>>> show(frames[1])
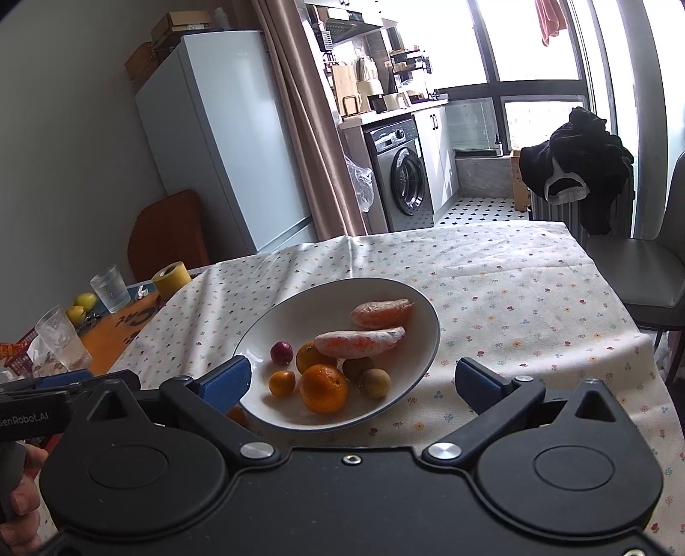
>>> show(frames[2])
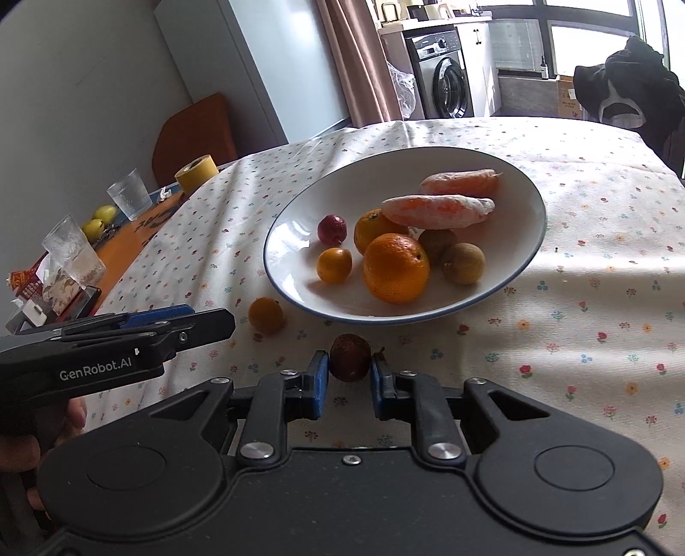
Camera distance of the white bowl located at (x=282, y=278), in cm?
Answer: 20.5 cm.
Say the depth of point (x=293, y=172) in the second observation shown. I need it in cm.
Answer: Close to 42.8 cm.
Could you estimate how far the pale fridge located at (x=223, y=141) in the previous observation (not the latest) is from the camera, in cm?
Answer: Estimated at 94.1 cm.
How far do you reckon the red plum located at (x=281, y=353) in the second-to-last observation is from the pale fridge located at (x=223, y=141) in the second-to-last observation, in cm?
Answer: approx 90.5 cm
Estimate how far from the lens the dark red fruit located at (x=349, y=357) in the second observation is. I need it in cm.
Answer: It's 12.9 cm away.
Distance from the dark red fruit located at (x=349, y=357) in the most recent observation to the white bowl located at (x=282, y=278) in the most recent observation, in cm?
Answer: Looks like 9.4 cm.
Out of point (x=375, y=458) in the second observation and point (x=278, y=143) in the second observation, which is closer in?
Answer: Closer: point (x=375, y=458) in the second observation
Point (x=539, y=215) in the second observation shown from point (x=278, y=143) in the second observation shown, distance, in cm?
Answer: They're about 98.9 cm apart.
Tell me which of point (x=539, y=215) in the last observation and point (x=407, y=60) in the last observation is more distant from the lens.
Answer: Point (x=407, y=60) in the last observation is farther.
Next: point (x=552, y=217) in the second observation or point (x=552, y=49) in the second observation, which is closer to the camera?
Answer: Point (x=552, y=217) in the second observation is nearer.
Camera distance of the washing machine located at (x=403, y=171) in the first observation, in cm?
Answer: Roughly 182.8 cm.
